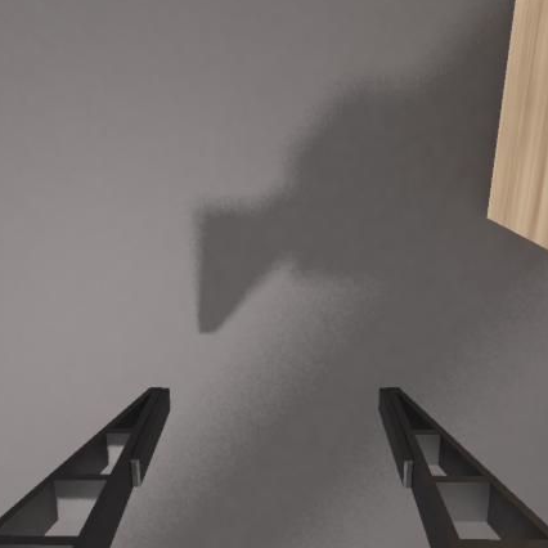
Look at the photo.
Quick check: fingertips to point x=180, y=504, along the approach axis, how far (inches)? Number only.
1.3
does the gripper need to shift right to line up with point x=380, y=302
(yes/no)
Yes.
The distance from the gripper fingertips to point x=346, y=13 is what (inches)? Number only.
4.6
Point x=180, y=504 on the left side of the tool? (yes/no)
Yes.
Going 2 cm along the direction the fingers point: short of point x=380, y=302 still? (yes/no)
Yes.
